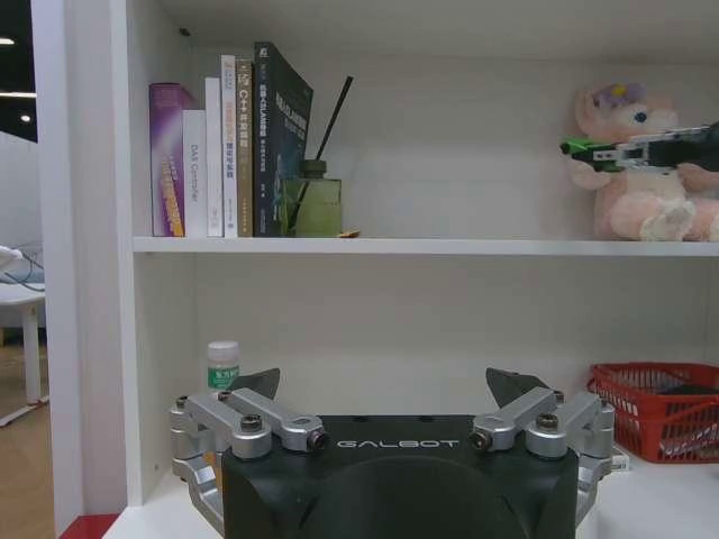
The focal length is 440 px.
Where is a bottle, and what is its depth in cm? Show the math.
Location: (223, 353)
Edges: (208, 366), (238, 366)
Apparent span = 238 − 208 = 30 px
Physical span ≈ 3.9 cm
Depth = focal length × physical span ÷ apparent span = 440 × 3.9 ÷ 30 = 57.2 cm
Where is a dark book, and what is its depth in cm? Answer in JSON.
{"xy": [283, 94], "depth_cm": 63.5}
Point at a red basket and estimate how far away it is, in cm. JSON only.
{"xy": [660, 427], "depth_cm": 66.6}
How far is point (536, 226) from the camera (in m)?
0.808
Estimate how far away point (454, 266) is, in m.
0.807
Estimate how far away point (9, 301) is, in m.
2.463
